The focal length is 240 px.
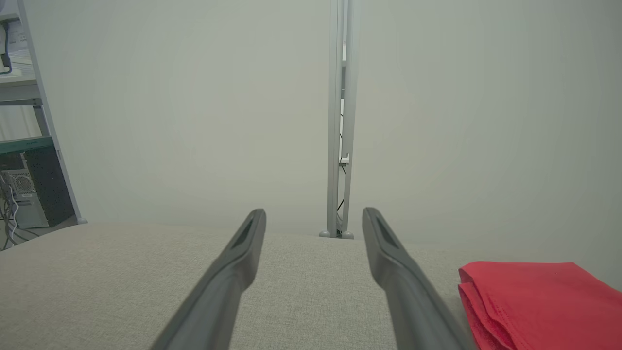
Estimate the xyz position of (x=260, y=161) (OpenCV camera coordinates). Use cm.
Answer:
(-15.9, -10.2, 75.4)

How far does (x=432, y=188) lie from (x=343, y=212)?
0.897 ft

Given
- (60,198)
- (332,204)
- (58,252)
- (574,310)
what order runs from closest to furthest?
(574,310) < (58,252) < (332,204) < (60,198)

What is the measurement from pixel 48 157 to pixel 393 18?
5.328 feet

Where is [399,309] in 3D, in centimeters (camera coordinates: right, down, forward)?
(2.6, 3.3, 6.9)

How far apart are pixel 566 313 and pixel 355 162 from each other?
55.1 cm

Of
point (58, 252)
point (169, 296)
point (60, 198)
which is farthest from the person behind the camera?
point (60, 198)

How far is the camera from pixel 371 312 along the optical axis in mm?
294

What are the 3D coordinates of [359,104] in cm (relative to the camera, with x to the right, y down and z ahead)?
(13.7, -25.1, 67.4)

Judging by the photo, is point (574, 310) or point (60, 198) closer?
point (574, 310)

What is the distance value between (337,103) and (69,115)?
35.44 inches

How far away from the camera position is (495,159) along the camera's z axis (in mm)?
657

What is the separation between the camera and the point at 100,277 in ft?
1.188

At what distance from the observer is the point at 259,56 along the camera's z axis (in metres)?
0.666

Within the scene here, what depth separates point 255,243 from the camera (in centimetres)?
9.1

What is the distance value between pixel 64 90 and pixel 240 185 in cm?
66.9

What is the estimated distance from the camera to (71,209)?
1257 mm

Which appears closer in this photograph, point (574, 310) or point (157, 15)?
point (574, 310)

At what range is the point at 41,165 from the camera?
111.1cm

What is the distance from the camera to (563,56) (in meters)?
0.561

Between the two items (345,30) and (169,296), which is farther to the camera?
(345,30)

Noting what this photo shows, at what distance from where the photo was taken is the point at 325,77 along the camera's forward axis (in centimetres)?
66.2

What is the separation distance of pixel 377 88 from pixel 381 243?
66.3cm
